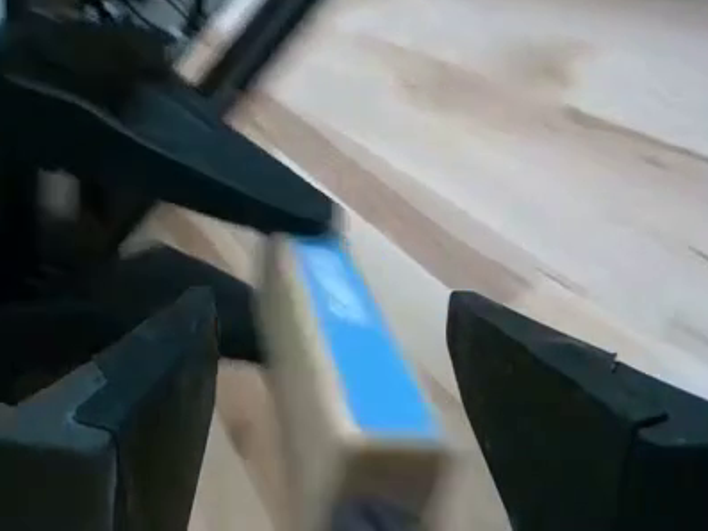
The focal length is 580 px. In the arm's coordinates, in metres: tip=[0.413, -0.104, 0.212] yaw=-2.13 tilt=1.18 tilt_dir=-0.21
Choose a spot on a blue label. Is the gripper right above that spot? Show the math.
Blue label: pixel (350, 357)
Where the gripper would land: (337, 311)
Error right in the image ≈ 0.010 m
Error up in the image ≈ -0.017 m
Image right, in the arm's axes = (cos(yaw), sin(yaw)) = (cos(-2.13), sin(-2.13)) = (-0.531, -0.848)
Image up, in the arm's axes = (-sin(yaw), cos(yaw)) = (0.848, -0.531)
Move = error right × image right + error up × image up = 0.010 × (-0.531, -0.848) + (-0.017) × (0.848, -0.531) = (-0.020, 0.001) m
New position = tip + move = (0.413, -0.104) + (-0.020, 0.001) = (0.393, -0.103) m
Distance to move = √((-0.020)² + 0.001²) = 0.02002 m
Lined up (within 0.02 m)? 0.02002 ≥ 0.02, so no
